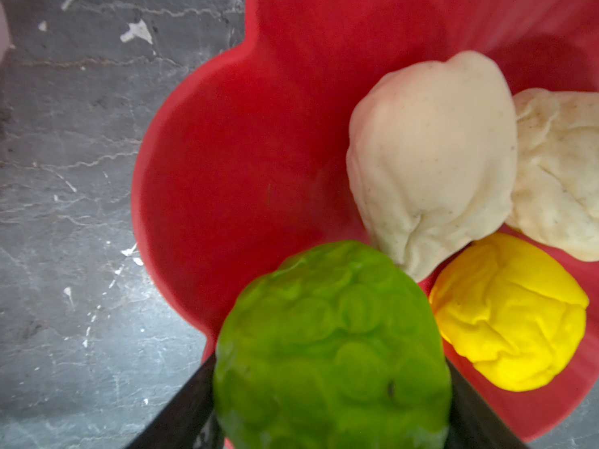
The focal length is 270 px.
<question>Suppose the robot picks up the yellow lumpy fruit at 510,313, then the green fruit at 331,342. Which way does its hand move between the picks, left or right?</question>
<answer>left</answer>
<question>Camera's view: is rightward or leftward the way to push the green fruit at 331,342 so it ends up touching the yellow lumpy fruit at 510,313?</question>
<answer>rightward</answer>
<question>Using a camera frame where z increases straight out from the lens, is the z value of the yellow lumpy fruit at 510,313 larger than that of the green fruit at 331,342?</question>
<answer>yes</answer>
